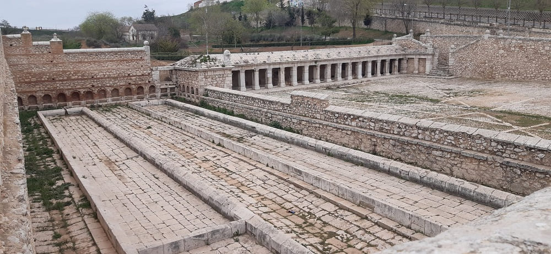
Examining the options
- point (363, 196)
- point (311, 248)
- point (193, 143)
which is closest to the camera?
point (311, 248)

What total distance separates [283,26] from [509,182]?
52.7m

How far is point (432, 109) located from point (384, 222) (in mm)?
10733

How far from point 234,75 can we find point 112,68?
269 inches

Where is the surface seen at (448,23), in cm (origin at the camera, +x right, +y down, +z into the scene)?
(1690, -1013, 4128)

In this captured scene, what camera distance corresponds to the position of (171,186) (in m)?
9.90

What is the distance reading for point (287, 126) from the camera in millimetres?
15094

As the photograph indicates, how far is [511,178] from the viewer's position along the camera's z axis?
883cm

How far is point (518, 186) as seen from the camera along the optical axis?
8.75 m

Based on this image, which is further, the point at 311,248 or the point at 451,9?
the point at 451,9

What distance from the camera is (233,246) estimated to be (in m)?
6.99

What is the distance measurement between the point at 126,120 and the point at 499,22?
123ft

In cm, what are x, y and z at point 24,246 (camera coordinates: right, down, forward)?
(-207, 98, 348)

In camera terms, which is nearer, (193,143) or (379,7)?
(193,143)

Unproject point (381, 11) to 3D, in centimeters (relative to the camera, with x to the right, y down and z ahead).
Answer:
(1301, -1413, 5178)

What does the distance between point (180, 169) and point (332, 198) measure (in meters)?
3.90

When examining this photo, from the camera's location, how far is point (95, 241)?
281 inches

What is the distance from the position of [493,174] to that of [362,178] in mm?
2789

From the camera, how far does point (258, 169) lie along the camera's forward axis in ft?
35.3

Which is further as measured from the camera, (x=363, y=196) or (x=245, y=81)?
(x=245, y=81)

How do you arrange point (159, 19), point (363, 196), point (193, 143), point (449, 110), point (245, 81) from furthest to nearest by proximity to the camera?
1. point (159, 19)
2. point (245, 81)
3. point (449, 110)
4. point (193, 143)
5. point (363, 196)

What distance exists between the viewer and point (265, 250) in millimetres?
6855

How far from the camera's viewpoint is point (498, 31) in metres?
35.4
